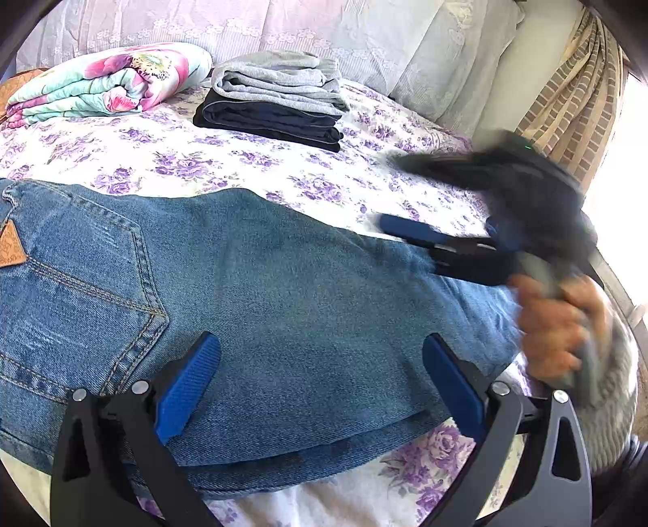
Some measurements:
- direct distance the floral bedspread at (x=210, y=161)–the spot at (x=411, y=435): 12.0 inches
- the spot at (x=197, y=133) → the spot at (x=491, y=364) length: 17.8 inches
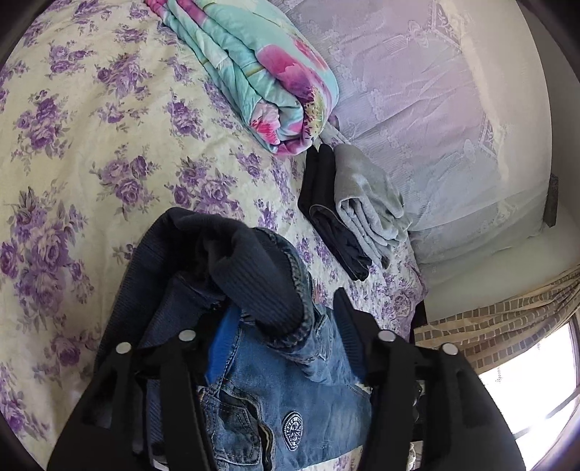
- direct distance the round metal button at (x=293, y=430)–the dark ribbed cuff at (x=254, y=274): 8.7 inches
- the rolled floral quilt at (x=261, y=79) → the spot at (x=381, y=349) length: 12.9 inches
